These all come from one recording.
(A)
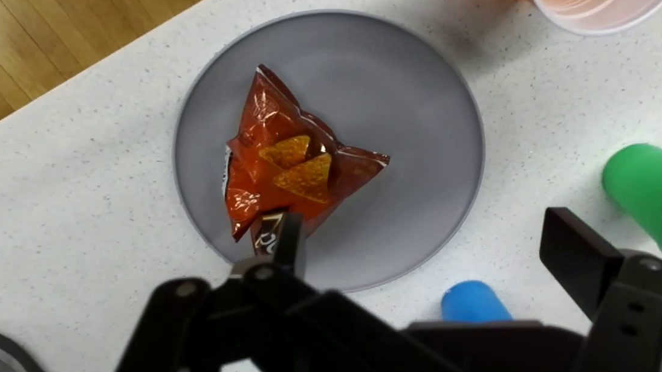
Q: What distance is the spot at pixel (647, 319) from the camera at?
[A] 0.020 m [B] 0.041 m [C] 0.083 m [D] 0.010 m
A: C
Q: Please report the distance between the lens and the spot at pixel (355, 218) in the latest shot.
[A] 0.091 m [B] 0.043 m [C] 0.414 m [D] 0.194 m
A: C
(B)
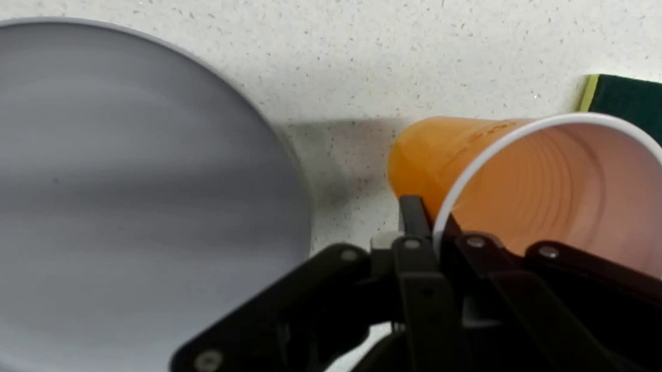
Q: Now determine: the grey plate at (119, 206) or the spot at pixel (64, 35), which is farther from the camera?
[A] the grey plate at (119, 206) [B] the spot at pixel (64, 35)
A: A
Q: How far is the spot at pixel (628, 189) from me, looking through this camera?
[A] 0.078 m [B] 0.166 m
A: B
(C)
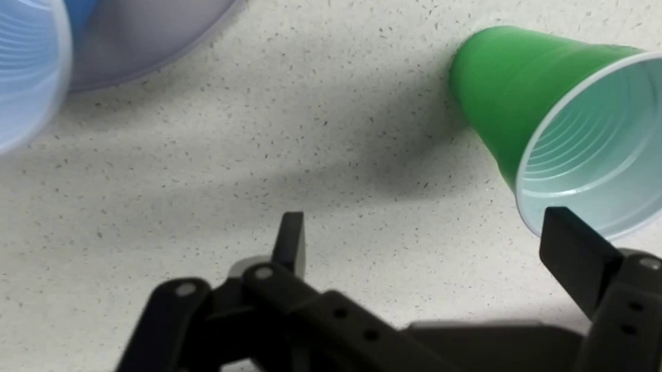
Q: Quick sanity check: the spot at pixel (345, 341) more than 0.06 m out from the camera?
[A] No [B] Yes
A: B
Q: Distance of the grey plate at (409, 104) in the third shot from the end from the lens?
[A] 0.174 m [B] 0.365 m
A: B
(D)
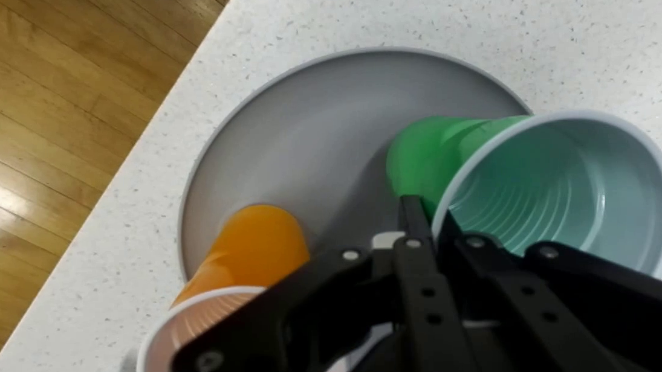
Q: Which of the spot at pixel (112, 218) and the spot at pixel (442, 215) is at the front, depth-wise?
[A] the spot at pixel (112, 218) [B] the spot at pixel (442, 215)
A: B
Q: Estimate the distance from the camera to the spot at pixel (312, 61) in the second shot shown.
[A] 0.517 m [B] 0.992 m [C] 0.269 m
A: C
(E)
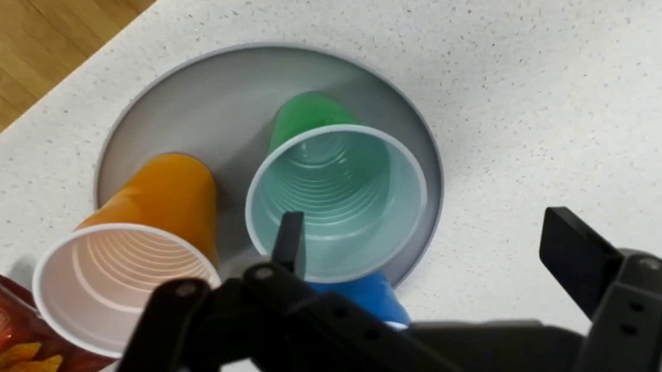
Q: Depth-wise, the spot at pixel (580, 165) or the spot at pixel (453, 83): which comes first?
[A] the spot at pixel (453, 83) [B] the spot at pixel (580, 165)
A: A
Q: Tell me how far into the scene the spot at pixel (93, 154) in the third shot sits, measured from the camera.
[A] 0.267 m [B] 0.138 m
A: A
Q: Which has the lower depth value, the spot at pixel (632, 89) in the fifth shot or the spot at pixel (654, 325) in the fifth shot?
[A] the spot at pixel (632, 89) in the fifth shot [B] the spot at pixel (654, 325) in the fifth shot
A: B
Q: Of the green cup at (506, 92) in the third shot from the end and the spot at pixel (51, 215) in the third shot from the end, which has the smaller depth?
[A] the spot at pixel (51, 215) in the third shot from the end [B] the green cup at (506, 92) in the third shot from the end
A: B
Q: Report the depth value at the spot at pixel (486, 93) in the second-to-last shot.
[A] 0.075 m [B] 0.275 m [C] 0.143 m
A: B
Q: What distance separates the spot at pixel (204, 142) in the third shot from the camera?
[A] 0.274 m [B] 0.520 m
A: A
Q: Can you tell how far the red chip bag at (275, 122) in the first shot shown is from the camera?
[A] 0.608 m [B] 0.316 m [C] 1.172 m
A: B
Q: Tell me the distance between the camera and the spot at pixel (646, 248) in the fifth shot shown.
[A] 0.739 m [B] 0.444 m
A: B
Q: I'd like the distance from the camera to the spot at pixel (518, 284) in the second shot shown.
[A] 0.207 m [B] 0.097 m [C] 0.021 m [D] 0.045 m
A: B
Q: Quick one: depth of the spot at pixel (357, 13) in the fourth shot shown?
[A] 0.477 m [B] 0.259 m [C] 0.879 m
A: B
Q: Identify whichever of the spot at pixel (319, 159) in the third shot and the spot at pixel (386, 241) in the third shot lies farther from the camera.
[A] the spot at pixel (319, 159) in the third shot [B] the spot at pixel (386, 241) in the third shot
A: B
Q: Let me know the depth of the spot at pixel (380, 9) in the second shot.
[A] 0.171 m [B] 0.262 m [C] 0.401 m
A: B
